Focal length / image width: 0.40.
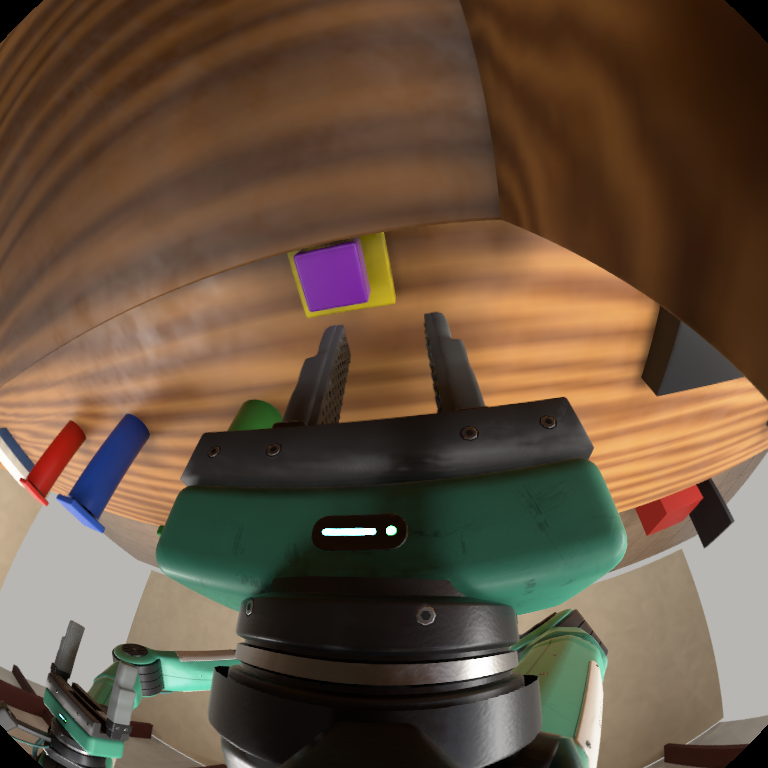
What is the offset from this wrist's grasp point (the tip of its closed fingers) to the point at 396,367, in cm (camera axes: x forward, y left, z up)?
(6.8, -0.8, -1.4)

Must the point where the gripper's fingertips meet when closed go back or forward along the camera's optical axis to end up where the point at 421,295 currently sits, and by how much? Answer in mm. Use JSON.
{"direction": "forward", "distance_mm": 34}

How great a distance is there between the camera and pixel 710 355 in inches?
6.54

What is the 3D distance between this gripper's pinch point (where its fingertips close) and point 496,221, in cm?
10.0

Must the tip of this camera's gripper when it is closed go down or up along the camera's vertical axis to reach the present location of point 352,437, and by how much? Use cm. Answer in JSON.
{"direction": "down", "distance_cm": 4.0}

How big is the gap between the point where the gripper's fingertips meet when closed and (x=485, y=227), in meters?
0.093

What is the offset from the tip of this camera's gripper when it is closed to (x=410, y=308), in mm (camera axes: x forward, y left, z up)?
(40, -17, 24)

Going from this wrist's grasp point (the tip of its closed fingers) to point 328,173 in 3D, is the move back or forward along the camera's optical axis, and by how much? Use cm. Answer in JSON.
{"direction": "back", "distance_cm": 4.3}

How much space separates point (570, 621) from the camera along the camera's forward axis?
221 mm

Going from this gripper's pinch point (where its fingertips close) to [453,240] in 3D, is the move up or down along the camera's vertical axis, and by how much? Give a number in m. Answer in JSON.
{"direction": "up", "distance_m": 0.062}

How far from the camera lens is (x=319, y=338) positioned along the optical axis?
0.219m

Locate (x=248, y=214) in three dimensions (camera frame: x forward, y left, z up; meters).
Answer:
(0.131, 0.069, 0.087)

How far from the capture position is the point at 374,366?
231mm

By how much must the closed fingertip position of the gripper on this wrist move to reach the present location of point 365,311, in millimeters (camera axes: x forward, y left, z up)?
(43, 14, 23)

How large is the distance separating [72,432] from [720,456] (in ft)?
3.552

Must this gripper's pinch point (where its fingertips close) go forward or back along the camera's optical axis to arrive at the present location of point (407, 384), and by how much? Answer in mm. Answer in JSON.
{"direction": "forward", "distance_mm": 77}

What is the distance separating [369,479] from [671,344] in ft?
0.858

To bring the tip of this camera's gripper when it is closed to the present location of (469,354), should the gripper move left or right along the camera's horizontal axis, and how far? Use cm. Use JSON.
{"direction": "right", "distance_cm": 6.2}

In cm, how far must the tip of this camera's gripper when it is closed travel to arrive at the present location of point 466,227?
8.5

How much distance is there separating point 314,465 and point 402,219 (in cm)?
11.8
